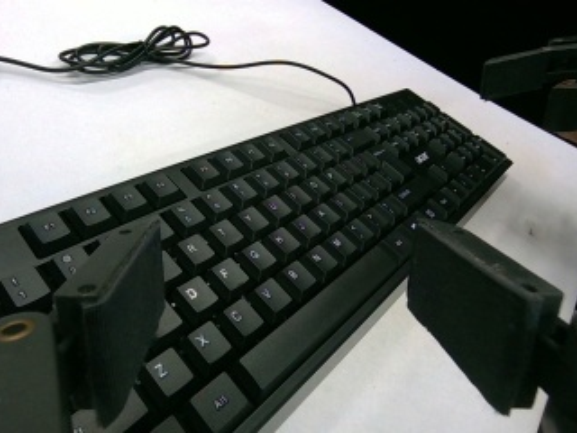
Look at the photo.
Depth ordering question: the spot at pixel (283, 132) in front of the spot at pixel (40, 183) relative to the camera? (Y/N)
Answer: N.
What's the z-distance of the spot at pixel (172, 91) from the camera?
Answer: 30.2 cm.
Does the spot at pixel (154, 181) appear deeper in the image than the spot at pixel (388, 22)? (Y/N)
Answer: N.
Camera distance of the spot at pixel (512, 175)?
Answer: 40.3 cm.
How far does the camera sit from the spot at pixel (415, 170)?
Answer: 30.7 cm.
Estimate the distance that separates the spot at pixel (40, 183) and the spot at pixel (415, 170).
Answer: 25.4 cm.
